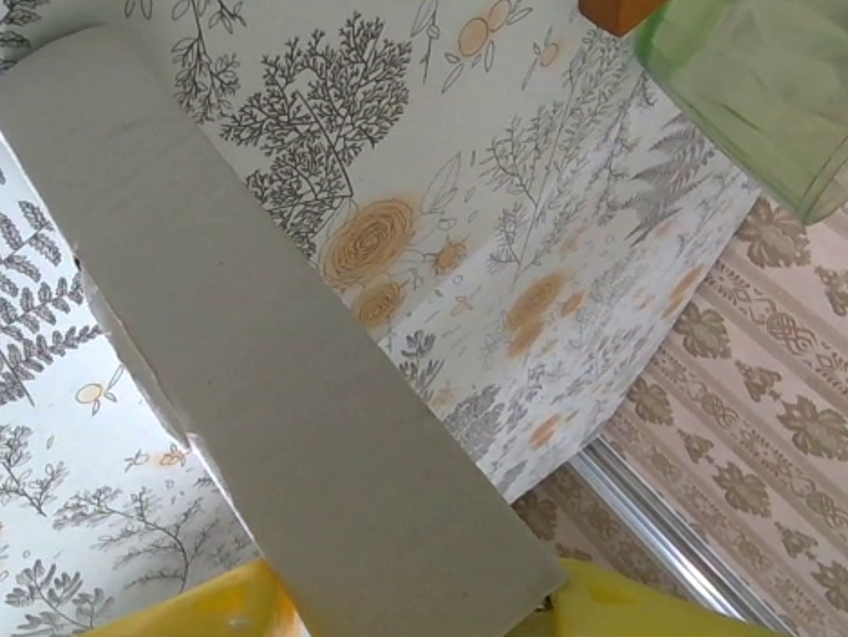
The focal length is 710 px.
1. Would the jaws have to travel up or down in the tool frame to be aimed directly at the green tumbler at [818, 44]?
up
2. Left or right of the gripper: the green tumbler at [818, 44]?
right
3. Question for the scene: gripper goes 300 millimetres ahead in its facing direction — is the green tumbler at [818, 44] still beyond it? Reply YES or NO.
NO
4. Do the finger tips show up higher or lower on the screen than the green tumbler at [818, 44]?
lower
